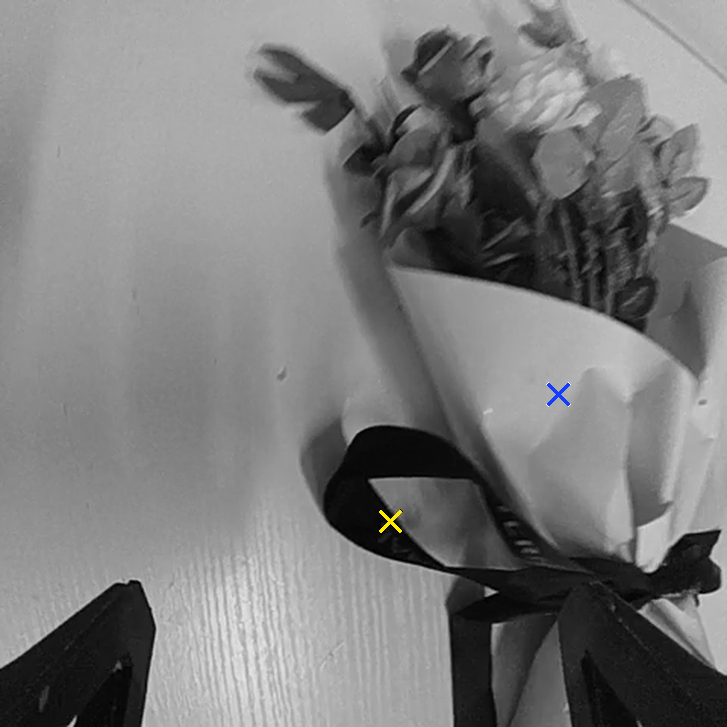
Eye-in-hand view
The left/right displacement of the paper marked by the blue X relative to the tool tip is 3.0 inches to the right.
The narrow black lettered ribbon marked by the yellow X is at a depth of 7.7 inches.
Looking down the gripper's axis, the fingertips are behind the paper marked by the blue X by 4.2 inches.
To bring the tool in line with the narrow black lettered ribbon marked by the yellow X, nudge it right.
